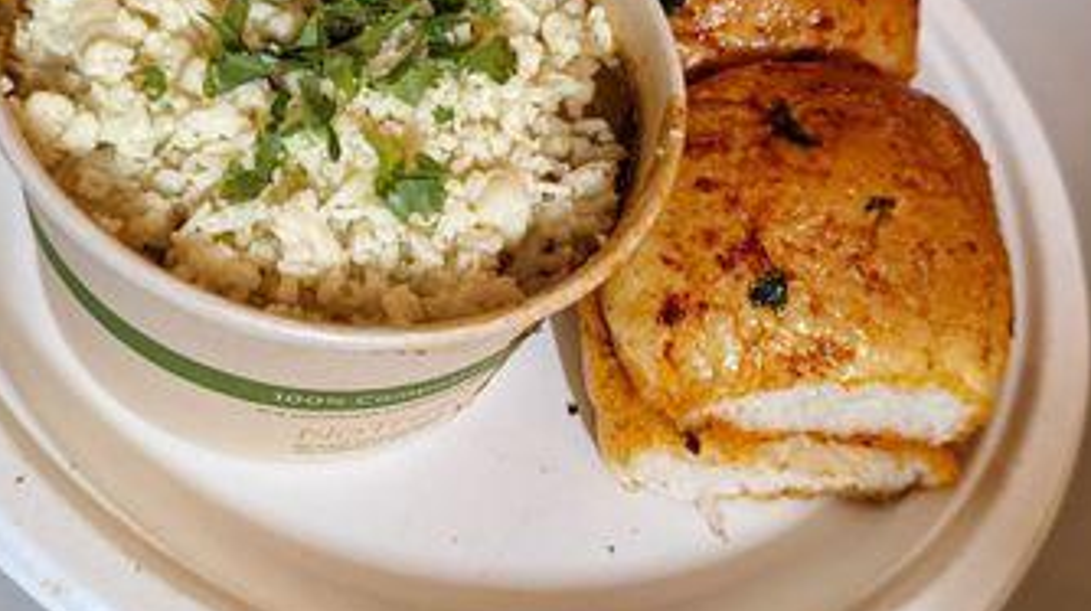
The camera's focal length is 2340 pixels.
the crumbled white cheese @ (321,204) z-depth - 36.0 centimeters.
the round paper bowl @ (243,341) distance from lens - 34.4 centimeters.
true distance the crumbled white cheese @ (321,204) to the spot at (720,400) - 7.7 centimeters.
depth at the sandwich @ (805,295) - 39.0 centimeters.
camera-to-spot at (579,53) distance - 39.6 centimeters.
the spot at (720,400) distance from lens - 39.0 centimeters.
point-to-point distance the round paper bowl @ (243,341)–the sandwich @ (805,295) - 9.9 centimeters.
camera depth of the spot at (354,246) - 35.9 centimeters.
